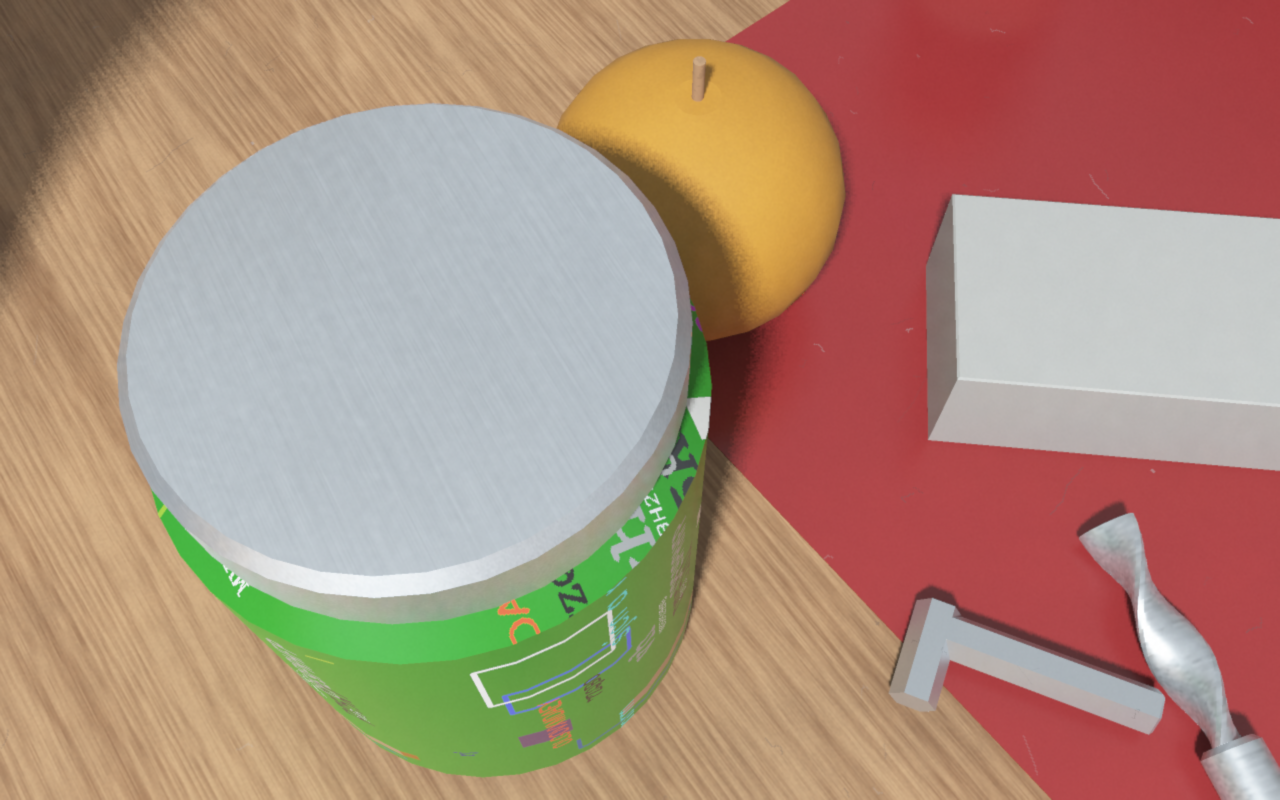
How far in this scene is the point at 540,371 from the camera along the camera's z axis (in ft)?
0.50

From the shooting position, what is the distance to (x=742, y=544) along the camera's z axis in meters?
0.26

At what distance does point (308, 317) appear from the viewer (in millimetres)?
157

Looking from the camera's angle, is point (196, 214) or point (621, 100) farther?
point (621, 100)

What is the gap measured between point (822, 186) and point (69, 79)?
219 mm

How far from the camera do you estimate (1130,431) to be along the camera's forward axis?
257mm

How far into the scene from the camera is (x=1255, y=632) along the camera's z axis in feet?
0.82

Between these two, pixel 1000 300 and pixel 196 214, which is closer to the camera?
pixel 196 214

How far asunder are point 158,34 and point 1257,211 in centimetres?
30.4

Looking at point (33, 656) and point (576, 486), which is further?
point (33, 656)

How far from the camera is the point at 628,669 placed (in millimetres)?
204

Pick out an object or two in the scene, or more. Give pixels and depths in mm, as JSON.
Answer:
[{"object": "hex key", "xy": [1014, 665], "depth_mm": 238}]

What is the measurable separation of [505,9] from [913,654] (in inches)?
8.43

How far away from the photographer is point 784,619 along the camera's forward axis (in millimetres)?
252

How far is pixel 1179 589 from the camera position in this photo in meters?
0.25

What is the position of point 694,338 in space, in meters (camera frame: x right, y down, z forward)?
(0.008, -0.009, 0.176)

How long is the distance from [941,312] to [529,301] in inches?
5.46

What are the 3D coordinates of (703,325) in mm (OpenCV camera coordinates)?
(14, -16, 253)
